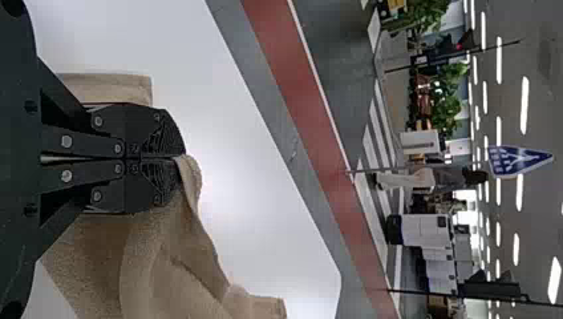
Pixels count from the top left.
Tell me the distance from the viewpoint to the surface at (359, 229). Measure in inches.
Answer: 155.8 inches.
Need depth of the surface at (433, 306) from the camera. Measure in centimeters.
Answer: 827.5 centimeters.
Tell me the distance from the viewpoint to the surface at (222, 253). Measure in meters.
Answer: 0.475 meters.
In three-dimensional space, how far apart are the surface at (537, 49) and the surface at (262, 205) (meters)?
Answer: 6.427 meters.
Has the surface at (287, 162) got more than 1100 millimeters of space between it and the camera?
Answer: Yep.
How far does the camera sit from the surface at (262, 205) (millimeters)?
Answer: 586 millimeters.
